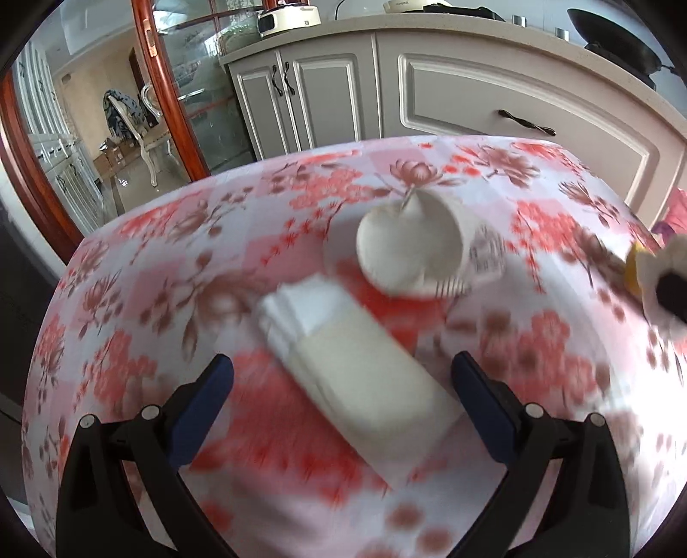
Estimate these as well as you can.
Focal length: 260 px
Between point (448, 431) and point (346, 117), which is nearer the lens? point (448, 431)
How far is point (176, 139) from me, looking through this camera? 910 millimetres
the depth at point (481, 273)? 119 millimetres
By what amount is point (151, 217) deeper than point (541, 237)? 89 millimetres
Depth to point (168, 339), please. 141 millimetres
